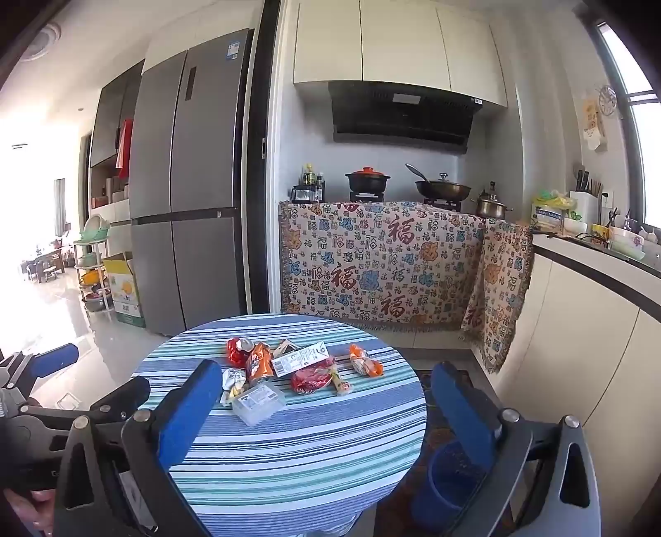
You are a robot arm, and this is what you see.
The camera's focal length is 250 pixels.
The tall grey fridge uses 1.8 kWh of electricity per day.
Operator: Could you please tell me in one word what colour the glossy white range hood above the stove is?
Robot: Black
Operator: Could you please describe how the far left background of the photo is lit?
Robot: Very bright and overexposed
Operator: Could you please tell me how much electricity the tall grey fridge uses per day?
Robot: 1.8 kWh
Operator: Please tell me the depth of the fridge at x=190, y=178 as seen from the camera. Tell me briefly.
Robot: Depth: 1087 millimeters.
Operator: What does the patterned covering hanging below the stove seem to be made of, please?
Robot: It seems to be made of fabric.
